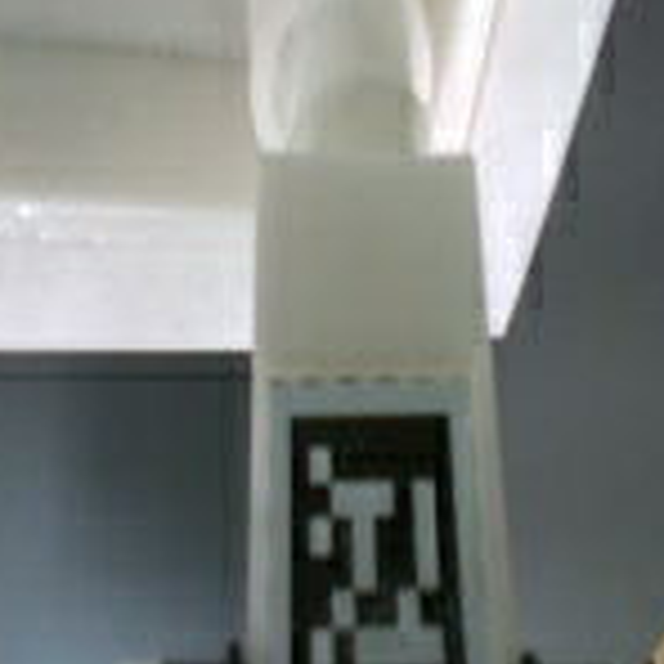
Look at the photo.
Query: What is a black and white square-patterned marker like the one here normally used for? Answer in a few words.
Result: Helping a camera track position
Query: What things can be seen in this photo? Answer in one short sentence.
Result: A pale block with a black and white marker on it, a white object with raised edges behind it, and dark grey surfaces.
Query: Tell me whether the point at (204, 423) is closer to the camera than the point at (603, 536). (Y/N)
Result: Y.
Query: Which object has the greater depth, the point at (558, 504) or the panel located at (6, 159)? Tell me briefly.
Result: the point at (558, 504)
Query: how far apart the point at (204, 423) and the panel located at (6, 159)
Give it in centimetres. Tell me briefly.
Result: 9.2 cm or so.
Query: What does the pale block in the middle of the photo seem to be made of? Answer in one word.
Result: Plastic
Query: distance from camera to the point at (74, 585) in centimetres? Tell me briefly.
Result: 25.6 cm from the camera.
